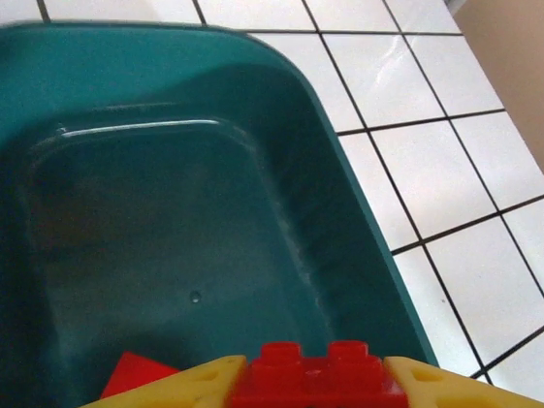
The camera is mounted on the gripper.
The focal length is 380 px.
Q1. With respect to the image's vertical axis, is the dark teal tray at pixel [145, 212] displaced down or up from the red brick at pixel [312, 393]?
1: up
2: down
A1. 1

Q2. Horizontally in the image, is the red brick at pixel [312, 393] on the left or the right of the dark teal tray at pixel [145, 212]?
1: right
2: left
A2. 1

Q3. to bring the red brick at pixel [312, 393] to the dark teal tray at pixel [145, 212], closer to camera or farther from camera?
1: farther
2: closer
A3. 1

